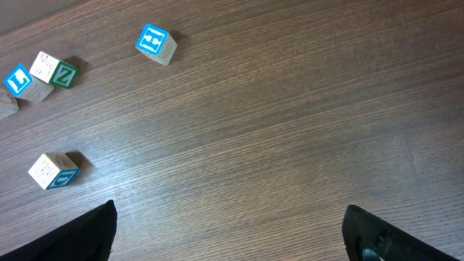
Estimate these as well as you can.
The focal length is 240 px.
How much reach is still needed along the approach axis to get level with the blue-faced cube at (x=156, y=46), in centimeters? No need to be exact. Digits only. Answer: 20
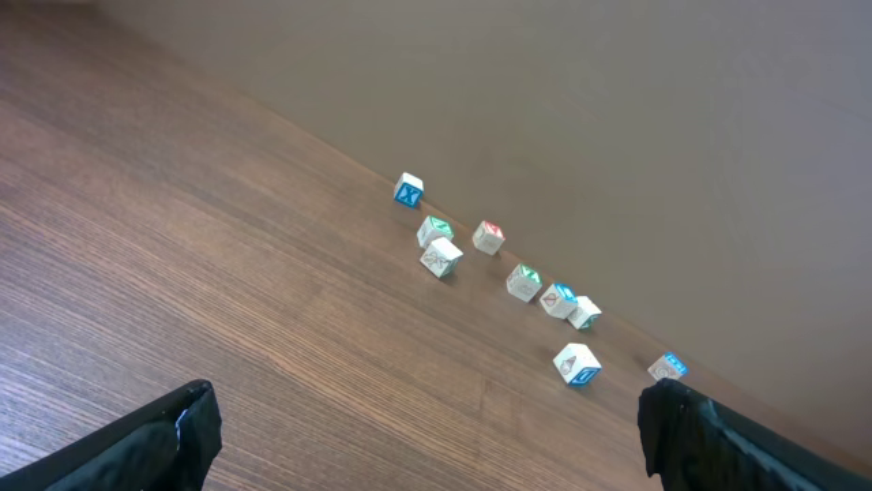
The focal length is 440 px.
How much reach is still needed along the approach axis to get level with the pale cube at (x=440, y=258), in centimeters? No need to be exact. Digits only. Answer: 35
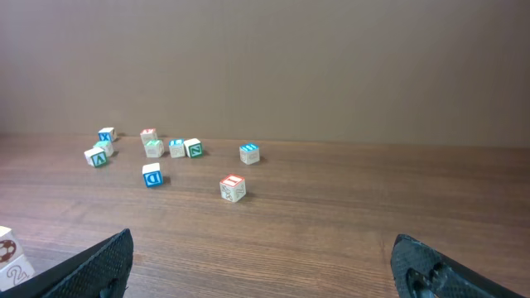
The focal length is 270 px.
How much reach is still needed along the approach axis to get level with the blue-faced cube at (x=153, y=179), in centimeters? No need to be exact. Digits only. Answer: 34
